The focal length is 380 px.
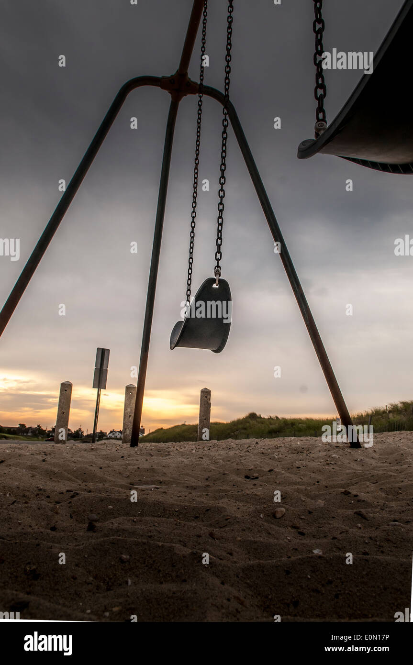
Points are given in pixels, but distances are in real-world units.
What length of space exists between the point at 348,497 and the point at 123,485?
1.46 m

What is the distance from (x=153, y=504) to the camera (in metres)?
2.07

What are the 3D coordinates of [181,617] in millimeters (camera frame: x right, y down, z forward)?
(-73, 824, 1099)

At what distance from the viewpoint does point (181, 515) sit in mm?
1958

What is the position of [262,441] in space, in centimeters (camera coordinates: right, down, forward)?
(86, 167, 584)

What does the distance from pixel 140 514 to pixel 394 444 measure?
3.79 meters

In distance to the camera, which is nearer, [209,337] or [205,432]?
[209,337]

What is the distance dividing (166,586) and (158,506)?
0.82m

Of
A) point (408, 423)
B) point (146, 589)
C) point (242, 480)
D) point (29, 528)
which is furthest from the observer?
point (408, 423)

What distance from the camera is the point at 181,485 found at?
104 inches

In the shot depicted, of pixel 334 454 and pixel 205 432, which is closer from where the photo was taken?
pixel 334 454

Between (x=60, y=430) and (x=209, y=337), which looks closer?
(x=209, y=337)

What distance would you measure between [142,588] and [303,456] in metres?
2.94

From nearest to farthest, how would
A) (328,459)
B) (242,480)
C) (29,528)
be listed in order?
(29,528) < (242,480) < (328,459)

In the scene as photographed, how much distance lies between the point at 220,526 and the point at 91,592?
72 cm

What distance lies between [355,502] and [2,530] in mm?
1871

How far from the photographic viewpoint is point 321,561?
4.78 ft

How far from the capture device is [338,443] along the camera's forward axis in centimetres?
451

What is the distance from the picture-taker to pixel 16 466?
2.92m

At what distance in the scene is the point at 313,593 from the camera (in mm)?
1277

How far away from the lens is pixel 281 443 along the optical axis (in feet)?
17.4

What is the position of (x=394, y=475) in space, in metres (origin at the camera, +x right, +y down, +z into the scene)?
(1.43, 1.09, 2.90)

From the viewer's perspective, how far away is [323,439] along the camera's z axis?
16.5 ft
